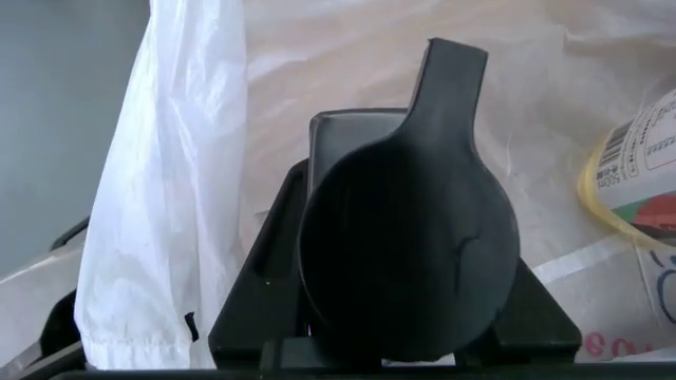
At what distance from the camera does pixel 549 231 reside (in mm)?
193

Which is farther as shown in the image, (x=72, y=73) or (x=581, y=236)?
(x=72, y=73)

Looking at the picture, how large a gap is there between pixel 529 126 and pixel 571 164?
32mm

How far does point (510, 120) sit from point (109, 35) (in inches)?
41.10

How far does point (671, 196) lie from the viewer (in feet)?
0.487

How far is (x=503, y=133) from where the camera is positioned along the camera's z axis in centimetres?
21.0

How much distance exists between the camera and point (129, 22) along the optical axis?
900 millimetres

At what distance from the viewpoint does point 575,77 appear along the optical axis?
0.208m

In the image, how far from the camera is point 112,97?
2.788 ft

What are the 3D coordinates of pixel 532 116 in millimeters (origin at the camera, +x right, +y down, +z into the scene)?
(119, -43, 209)

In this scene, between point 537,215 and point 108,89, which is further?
point 108,89

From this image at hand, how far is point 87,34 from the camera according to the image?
90.6cm

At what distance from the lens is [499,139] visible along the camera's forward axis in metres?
0.209

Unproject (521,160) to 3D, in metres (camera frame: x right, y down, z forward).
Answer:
(0.111, -0.016, 0.207)

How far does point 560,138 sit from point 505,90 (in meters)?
0.044

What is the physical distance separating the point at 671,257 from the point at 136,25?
109.3cm
